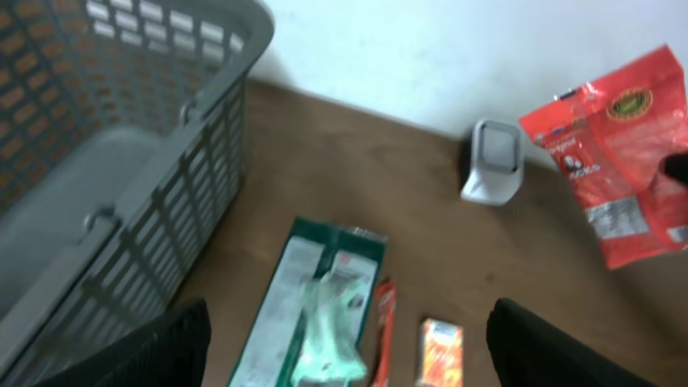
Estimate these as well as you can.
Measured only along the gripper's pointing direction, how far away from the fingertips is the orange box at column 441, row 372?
It's 21.2 centimeters.
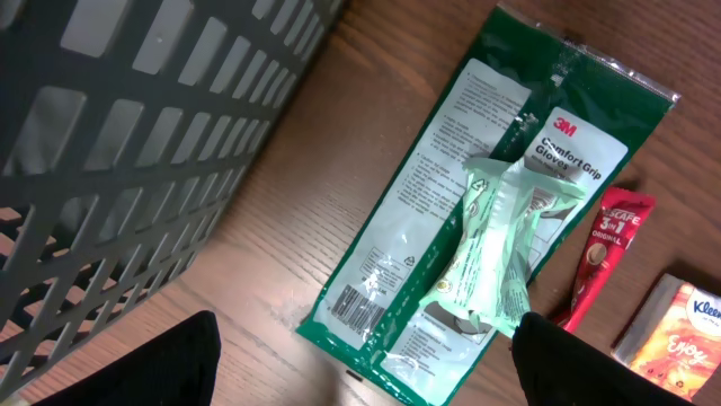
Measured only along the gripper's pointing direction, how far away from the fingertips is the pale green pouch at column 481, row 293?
It's 12.3 centimeters.
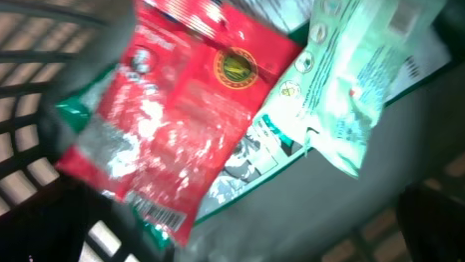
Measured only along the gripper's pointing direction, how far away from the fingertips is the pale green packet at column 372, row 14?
It's 12.5 centimeters.
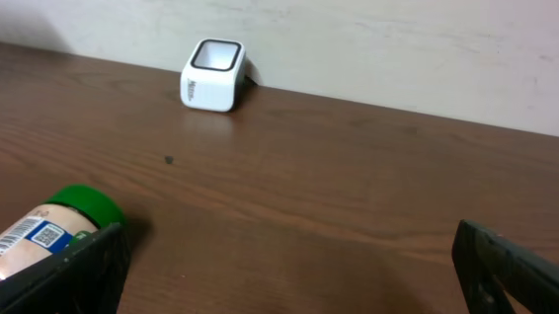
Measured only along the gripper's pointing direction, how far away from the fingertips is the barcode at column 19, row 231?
It's 9.1 centimeters.
